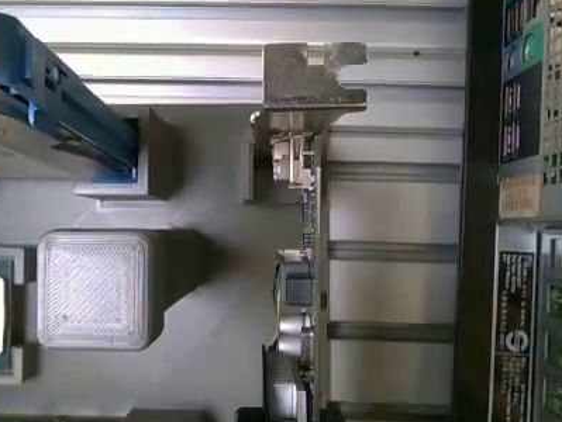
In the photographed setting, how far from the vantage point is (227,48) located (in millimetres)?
269

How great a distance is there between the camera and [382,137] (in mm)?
267

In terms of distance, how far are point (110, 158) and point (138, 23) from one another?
0.345 feet

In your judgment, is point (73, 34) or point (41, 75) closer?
point (41, 75)

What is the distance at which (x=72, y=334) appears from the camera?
0.388ft

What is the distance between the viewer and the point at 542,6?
0.214m

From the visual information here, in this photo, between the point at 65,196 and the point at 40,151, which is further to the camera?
the point at 65,196

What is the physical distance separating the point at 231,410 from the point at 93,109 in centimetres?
15.7

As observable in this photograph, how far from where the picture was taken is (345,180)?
266 mm

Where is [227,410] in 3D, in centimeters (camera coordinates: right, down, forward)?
(-2.5, 9.3, 25.5)

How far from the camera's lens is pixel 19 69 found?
0.372ft

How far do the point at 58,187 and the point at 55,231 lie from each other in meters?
0.149

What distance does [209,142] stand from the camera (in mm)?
261

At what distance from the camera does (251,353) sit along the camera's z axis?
25.7cm

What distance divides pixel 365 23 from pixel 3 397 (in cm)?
24.8

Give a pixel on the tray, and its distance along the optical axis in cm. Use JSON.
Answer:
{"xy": [210, 339], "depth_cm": 25.7}

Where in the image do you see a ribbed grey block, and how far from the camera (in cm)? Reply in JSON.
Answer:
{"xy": [93, 287], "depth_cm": 11.8}

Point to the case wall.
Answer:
[519,227]

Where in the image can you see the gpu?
(303, 260)

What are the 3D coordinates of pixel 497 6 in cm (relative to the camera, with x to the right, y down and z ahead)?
(9.6, -9.1, 25.0)

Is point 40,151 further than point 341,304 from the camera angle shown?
No
